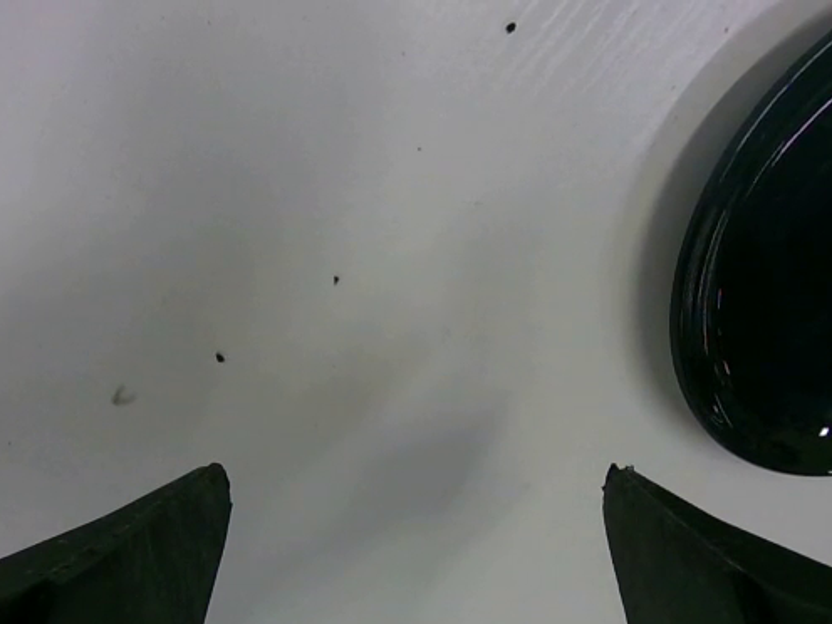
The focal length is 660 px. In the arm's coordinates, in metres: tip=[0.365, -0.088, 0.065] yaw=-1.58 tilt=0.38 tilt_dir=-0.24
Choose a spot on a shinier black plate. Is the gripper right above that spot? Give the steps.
Shinier black plate: pixel (824, 322)
Spot straight below the gripper: (403, 373)
Error right in the picture ≈ 0.131 m
Error up in the picture ≈ 0.012 m
Picture right, in the arm's axes = (cos(yaw), sin(yaw)) = (cos(-1.58), sin(-1.58)) = (-0.009, -1.000)
Picture up, in the arm's axes = (-sin(yaw), cos(yaw)) = (1.000, -0.009)
Move = error right × picture right + error up × picture up = 0.131 × (-0.009, -1.000) + 0.012 × (1.000, -0.009) = (0.011, -0.131) m
Goal = tip + move = (0.365, -0.088) + (0.011, -0.131) = (0.376, -0.219) m
Distance to move = √(0.011² + (-0.131)²) = 0.131 m
Lined up (within 0.02 m)? 0.131 ≥ 0.02, so no
